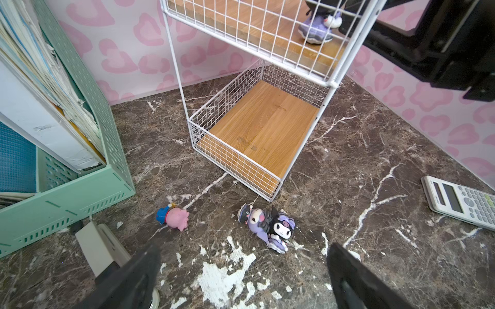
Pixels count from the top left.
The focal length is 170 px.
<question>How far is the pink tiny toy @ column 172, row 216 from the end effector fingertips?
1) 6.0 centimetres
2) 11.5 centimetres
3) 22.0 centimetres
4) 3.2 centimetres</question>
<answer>3)</answer>
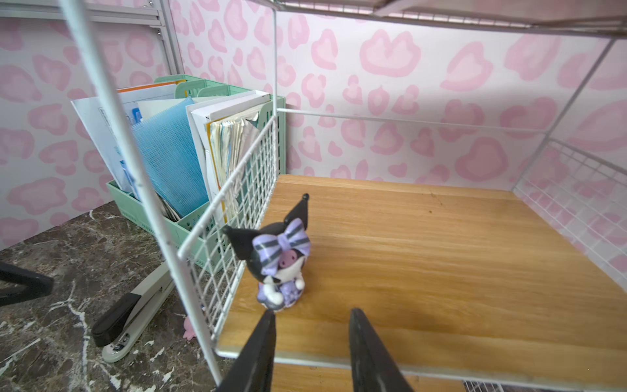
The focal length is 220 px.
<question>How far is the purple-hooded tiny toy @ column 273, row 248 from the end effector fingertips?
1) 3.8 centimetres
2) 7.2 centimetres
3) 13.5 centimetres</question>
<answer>1)</answer>
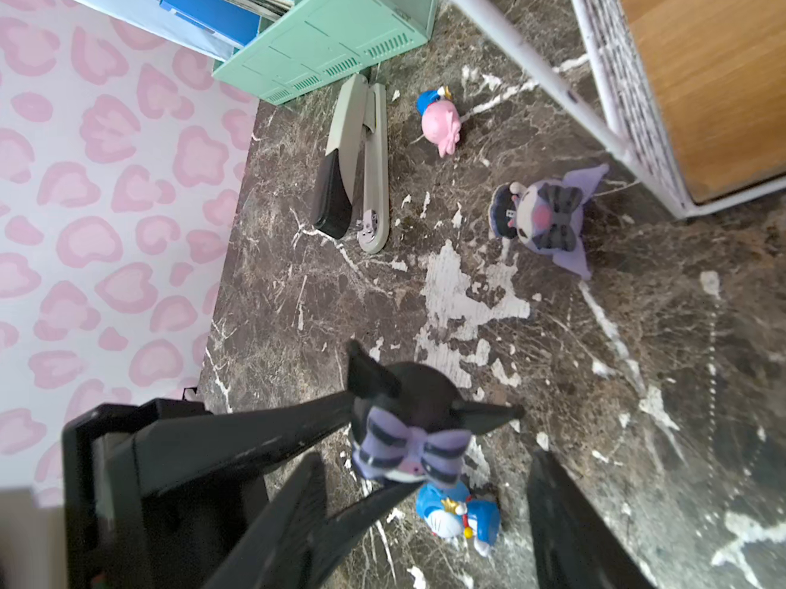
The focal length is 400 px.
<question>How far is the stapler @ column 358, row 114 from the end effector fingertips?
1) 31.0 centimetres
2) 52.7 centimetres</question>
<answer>1)</answer>
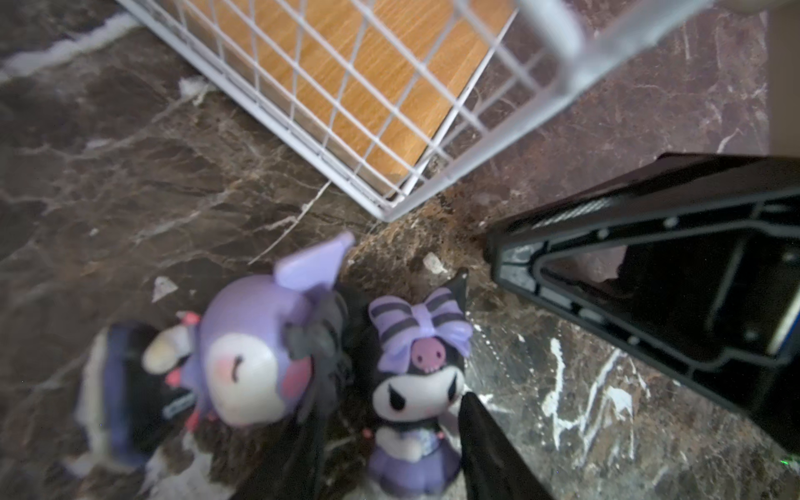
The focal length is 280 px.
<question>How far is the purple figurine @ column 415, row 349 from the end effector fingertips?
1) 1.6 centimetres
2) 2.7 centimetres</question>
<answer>2)</answer>
